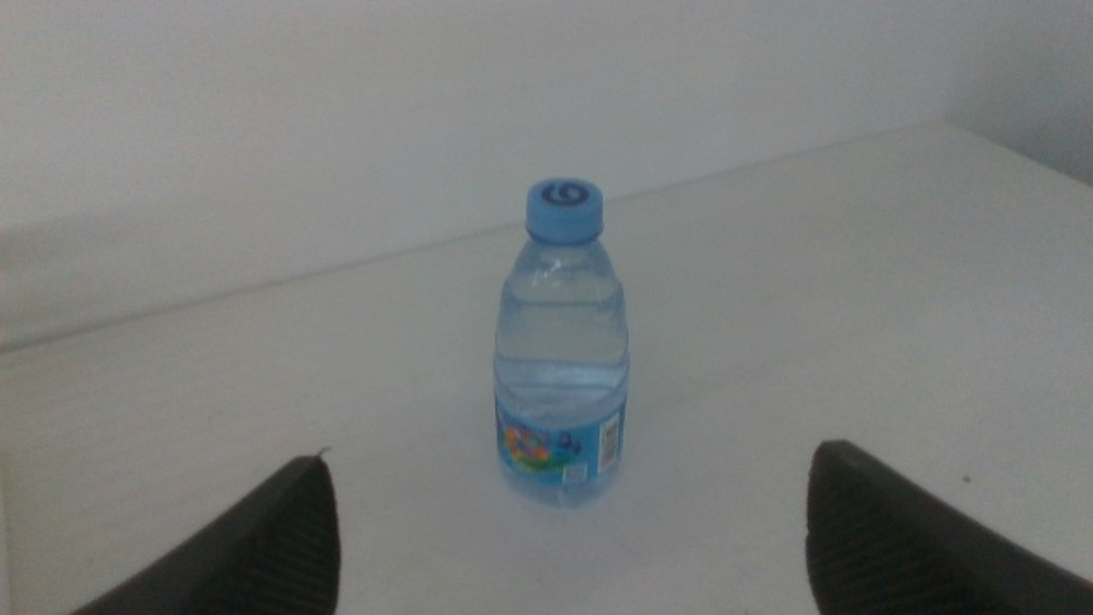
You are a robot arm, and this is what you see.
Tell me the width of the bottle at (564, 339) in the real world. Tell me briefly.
That'd be about 58 mm.

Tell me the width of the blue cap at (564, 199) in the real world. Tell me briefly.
That'd be about 29 mm.

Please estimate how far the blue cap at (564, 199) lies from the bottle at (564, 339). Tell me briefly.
Around 59 mm, point to point.

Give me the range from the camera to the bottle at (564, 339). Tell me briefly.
It's about 323 mm away.

